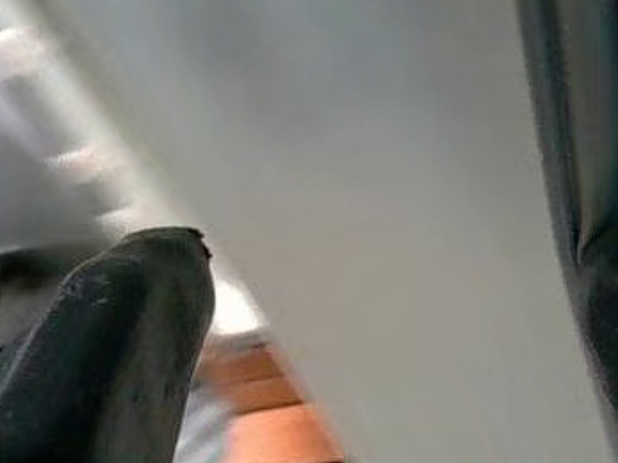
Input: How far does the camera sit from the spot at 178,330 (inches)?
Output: 3.5 in from the camera.
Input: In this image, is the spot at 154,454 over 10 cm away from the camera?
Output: Nope
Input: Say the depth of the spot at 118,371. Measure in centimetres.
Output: It's roughly 6.9 cm from the lens.
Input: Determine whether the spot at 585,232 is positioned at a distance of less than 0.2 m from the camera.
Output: Yep
